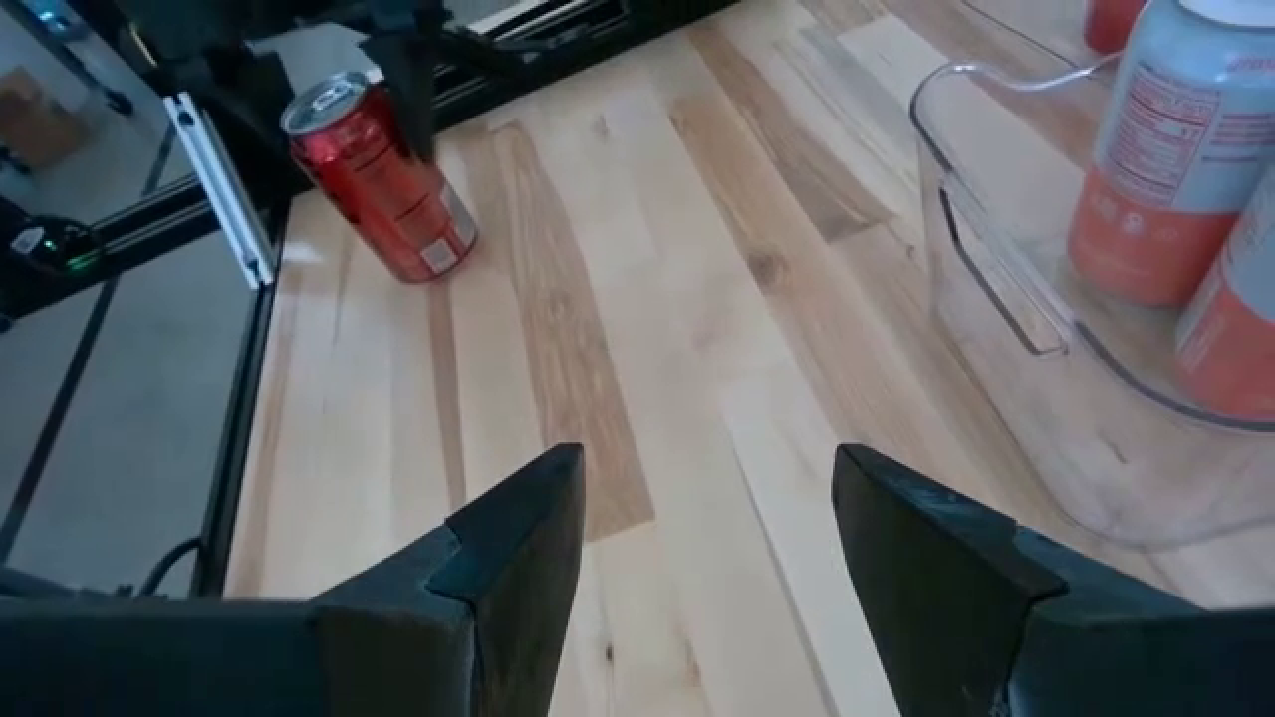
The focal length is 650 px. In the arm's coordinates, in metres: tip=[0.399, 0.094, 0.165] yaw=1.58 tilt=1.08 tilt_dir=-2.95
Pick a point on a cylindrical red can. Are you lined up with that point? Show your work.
Cylindrical red can: at (391, 196)
Where the gripper would land, going straight down: (821, 693)
Offset right in the image: about -0.190 m
Offset up in the image: about 0.254 m
Image right, in the arm's axes = (cos(yaw), sin(yaw)) = (cos(1.58), sin(1.58)) = (-0.009, 1.000)
Image up, in the arm's axes = (-sin(yaw), cos(yaw)) = (-1.000, -0.009)
Move = offset right * image right + offset up * image up = -0.190 * (-0.009, 1.000) + 0.254 * (-1.000, -0.009) = (-0.252, -0.192) m
New position = tip + move = (0.399, 0.094) + (-0.252, -0.192) = (0.147, -0.098) m
Distance to move = sqrt((-0.252)^2 + (-0.192)^2) = 0.317 m
Lined up (within 0.02 m)? 0.317 >= 0.02, so no
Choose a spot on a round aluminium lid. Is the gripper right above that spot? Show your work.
Round aluminium lid: at (325, 102)
Where the gripper would land, going straight down: (821, 693)
Offset right in the image: about -0.203 m
Offset up in the image: about 0.278 m
Image right, in the arm's axes = (cos(yaw), sin(yaw)) = (cos(1.58), sin(1.58)) = (-0.009, 1.000)
Image up, in the arm's axes = (-sin(yaw), cos(yaw)) = (-1.000, -0.009)
Move = offset right * image right + offset up * image up = -0.203 * (-0.009, 1.000) + 0.278 * (-1.000, -0.009) = (-0.276, -0.206) m
New position = tip + move = (0.399, 0.094) + (-0.276, -0.206) = (0.123, -0.112) m
Distance to move = sqrt((-0.276)^2 + (-0.206)^2) = 0.344 m
Lined up (within 0.02 m)? 0.344 >= 0.02, so no
